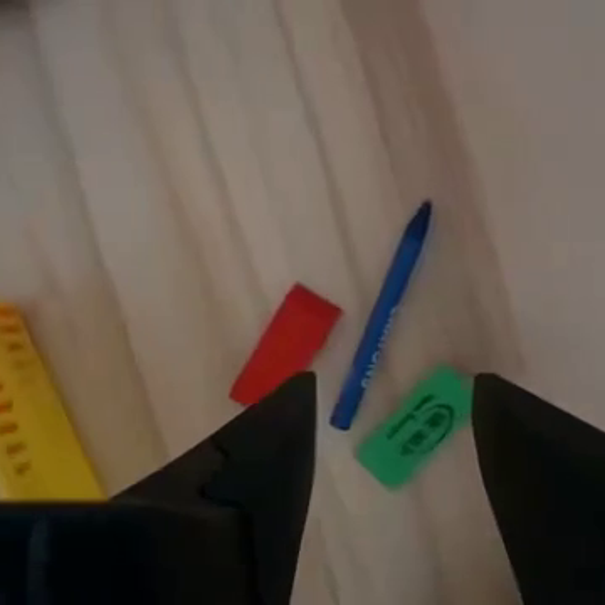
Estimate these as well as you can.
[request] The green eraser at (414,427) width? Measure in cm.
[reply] Roughly 2.0 cm
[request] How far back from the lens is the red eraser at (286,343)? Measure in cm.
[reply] Roughly 20.2 cm
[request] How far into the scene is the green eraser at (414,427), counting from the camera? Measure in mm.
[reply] Roughly 199 mm
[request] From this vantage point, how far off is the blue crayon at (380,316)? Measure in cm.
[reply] Roughly 20.1 cm
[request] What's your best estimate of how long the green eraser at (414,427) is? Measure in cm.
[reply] Roughly 5.2 cm
